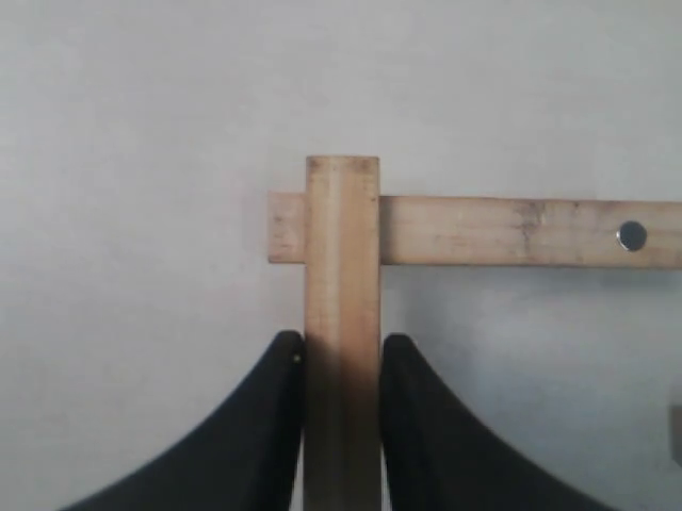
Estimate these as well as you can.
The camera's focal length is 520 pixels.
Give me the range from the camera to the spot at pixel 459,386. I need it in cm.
About 16.3 cm
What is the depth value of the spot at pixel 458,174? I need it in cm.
About 16.7 cm
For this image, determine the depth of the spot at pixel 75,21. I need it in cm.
About 16.0 cm
